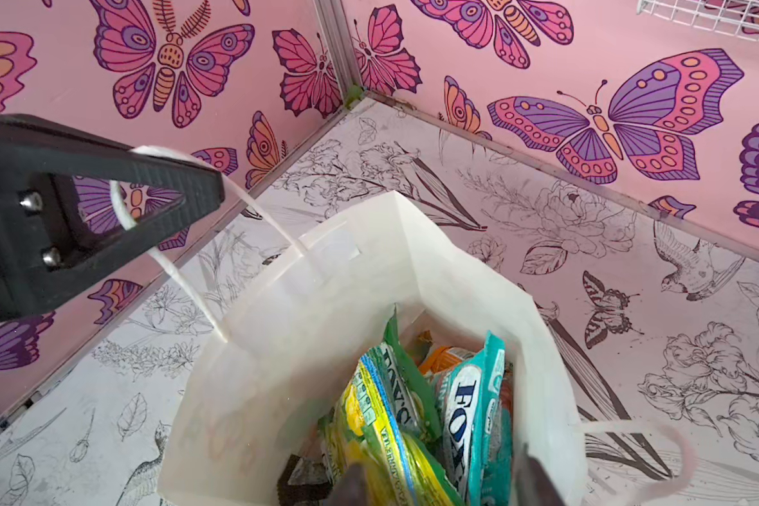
(1) Which direction would be a mistaken instruction for sliding from the handle at (655, 490) over to the teal packet at (471, 385) in this image, left or right?
Solution: right
(2) To bring the handle at (655, 490) toward the teal packet at (471, 385), should the gripper drag it rightward in the image?
Solution: no
